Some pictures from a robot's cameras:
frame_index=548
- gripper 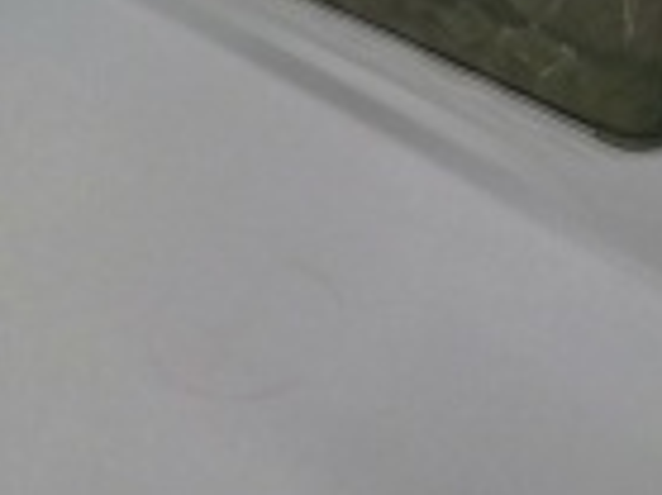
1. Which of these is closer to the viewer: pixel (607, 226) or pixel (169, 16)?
pixel (607, 226)
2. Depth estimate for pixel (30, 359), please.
0.203 metres
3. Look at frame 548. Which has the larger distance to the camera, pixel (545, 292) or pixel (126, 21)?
pixel (126, 21)
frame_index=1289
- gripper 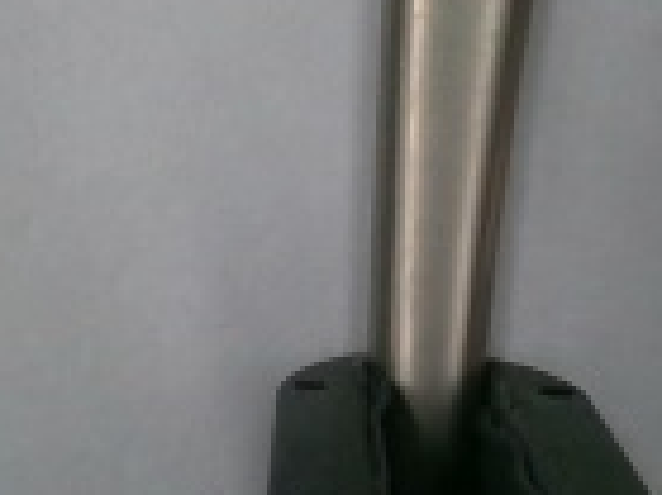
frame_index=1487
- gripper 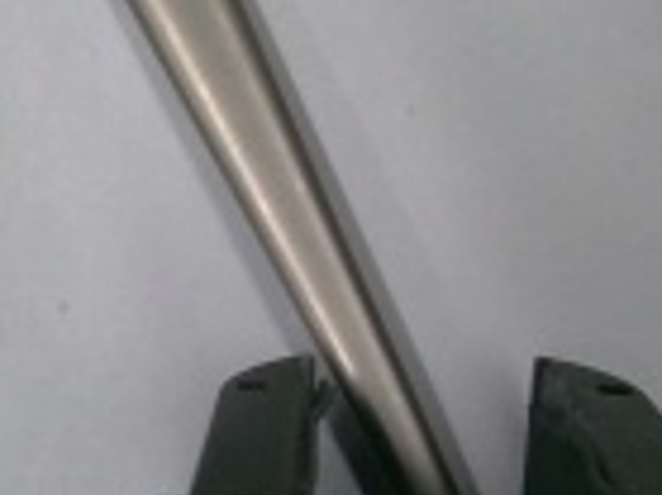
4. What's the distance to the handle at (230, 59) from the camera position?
0.114 metres
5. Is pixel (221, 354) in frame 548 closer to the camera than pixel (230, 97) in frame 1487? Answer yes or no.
no
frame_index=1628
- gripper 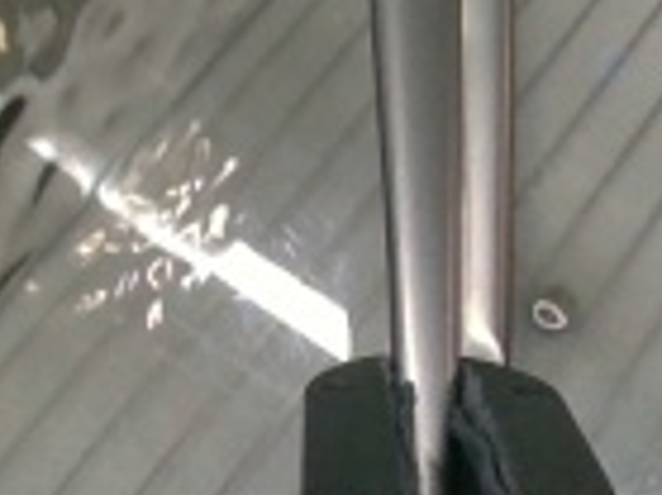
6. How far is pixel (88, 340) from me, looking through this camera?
0.164 metres
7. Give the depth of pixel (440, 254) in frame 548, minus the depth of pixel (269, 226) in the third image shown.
0.105 metres
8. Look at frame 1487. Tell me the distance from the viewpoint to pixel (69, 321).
0.109 metres
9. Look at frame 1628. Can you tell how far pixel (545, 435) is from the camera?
0.085 metres
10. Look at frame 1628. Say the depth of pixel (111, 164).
0.174 metres
